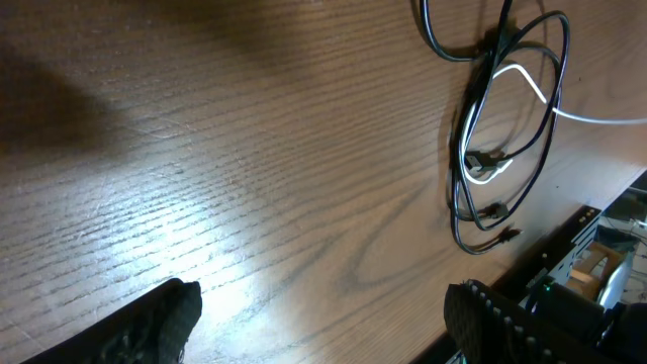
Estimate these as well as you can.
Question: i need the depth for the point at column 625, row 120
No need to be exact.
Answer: About 19 inches from the camera.

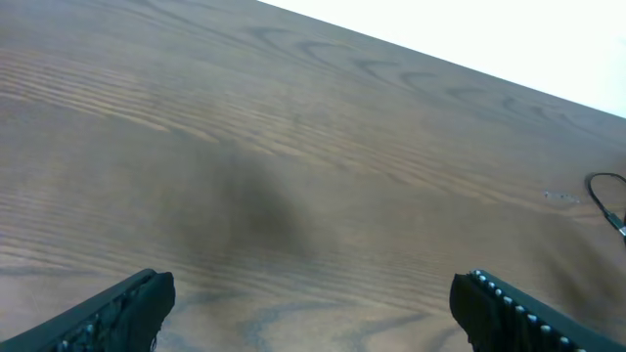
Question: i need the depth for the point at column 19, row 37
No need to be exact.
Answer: About 16 inches from the camera.

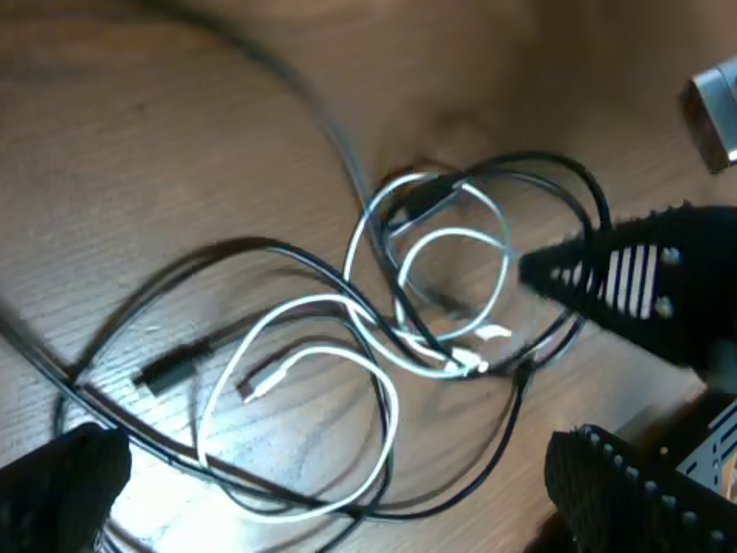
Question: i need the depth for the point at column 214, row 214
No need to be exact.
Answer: About 9 inches from the camera.

